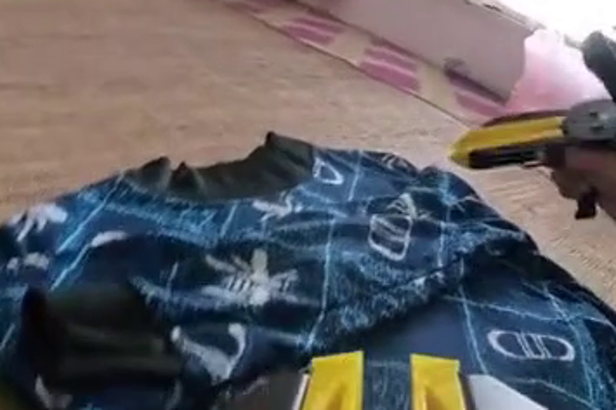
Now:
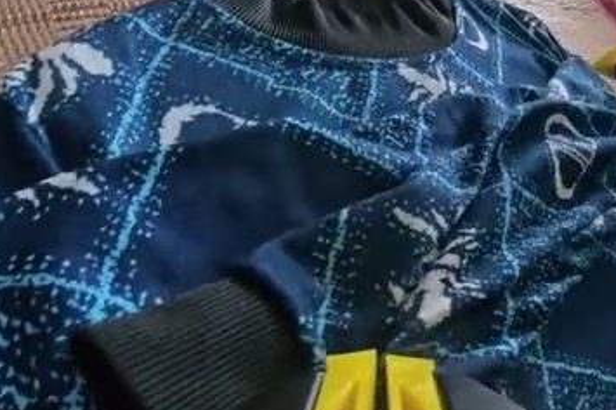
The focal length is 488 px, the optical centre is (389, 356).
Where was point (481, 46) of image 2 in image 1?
[336, 181]
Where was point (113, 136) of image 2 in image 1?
[61, 246]
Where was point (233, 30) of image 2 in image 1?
[140, 195]
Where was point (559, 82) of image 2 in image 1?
[407, 193]
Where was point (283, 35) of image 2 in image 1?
[173, 194]
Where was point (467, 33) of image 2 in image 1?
[323, 175]
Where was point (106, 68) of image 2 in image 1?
[62, 217]
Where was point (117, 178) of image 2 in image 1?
[58, 262]
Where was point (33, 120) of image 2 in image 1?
[21, 240]
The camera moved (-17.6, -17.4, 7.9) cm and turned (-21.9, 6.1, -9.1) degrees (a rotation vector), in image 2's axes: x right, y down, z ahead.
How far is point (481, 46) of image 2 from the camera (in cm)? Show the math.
In image 1: (336, 181)
Lens distortion: too large to triangulate
Depth by eye ~ 44.4 cm
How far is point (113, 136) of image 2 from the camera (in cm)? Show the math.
In image 1: (61, 246)
Lens distortion: too large to triangulate
Depth by eye ~ 20.2 cm
